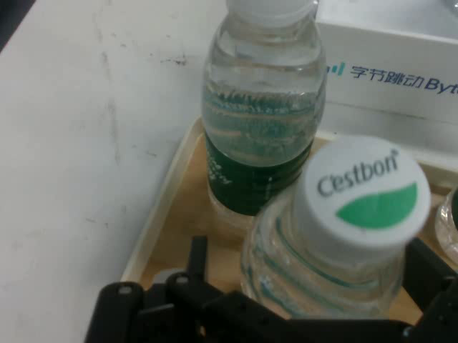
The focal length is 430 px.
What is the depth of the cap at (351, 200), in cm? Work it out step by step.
Actual size ≈ 3.2 cm
Edge pixels: (295, 200), (430, 200)
Size in pixels = 430 − 295 = 135 px
Depth = focal length × actual size ÷ size in pixels = 430 × 3.2 ÷ 135 = 10.2 cm
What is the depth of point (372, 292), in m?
0.136
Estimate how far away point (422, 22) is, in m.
0.387
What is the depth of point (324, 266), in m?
0.123
